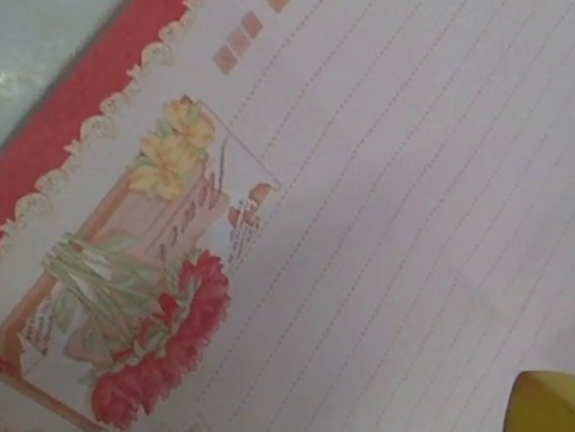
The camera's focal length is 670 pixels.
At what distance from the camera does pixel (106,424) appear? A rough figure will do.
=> about 11 centimeters
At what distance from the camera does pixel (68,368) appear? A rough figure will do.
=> about 11 centimeters
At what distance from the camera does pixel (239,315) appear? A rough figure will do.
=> about 13 centimeters
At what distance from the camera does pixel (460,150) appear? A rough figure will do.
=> about 15 centimeters
